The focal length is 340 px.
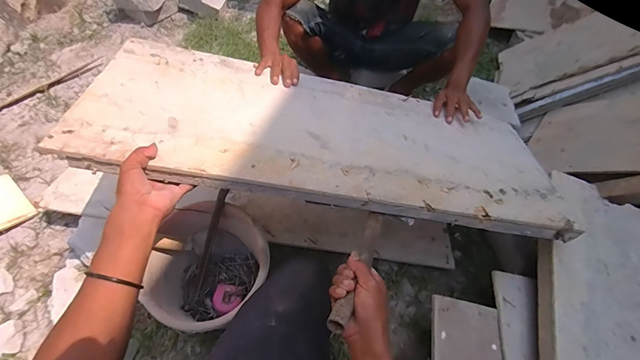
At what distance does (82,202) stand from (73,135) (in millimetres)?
589

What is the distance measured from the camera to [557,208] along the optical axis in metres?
0.682

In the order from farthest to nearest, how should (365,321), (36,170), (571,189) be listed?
(36,170) → (571,189) → (365,321)

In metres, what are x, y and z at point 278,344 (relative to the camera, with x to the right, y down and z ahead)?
(-0.063, 0.252, 0.520)

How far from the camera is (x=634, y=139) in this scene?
35.19 inches

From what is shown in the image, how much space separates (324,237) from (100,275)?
57.2cm

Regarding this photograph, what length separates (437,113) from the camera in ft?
2.663

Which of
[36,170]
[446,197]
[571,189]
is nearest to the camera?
[446,197]

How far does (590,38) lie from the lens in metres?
1.252

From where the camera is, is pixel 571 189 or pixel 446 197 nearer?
pixel 446 197

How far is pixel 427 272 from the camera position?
0.907 meters

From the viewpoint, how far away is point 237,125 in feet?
1.943

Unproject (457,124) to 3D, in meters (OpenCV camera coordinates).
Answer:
(0.327, -0.131, 0.809)

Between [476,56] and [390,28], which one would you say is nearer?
[476,56]

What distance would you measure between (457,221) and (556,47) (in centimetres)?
114.5

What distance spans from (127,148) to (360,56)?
0.968m

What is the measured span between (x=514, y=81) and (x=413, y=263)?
3.075ft

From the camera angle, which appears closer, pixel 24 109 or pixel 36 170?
pixel 36 170

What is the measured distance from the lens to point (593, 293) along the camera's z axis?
0.688 metres

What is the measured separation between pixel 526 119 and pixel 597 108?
22.2 cm

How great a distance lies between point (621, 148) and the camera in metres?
0.904

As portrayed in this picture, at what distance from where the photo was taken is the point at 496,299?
2.401 ft

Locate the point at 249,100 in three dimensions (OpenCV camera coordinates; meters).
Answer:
(-0.136, -0.155, 0.661)
